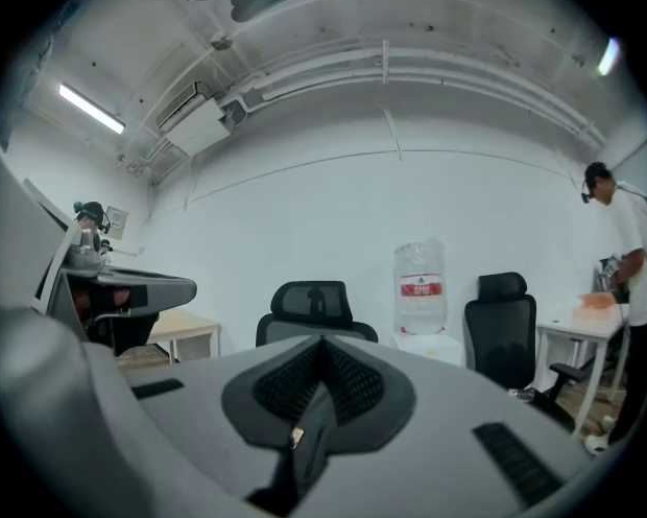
The camera is separated from the headrest at <313, 302> by 23.7 inches.
The depth at the spot at <200, 175> is 66.8 inches.
The spot at <365, 310> is at a depth of 34.2 inches.
The z-distance from the camera to the spot at <362, 162> is 41.3 inches.
The range from the camera to the spot at <343, 165> is 42.8 inches.
The spot at <297, 201> lies at a distance from the headrest at <313, 302> of about 32.2 inches.
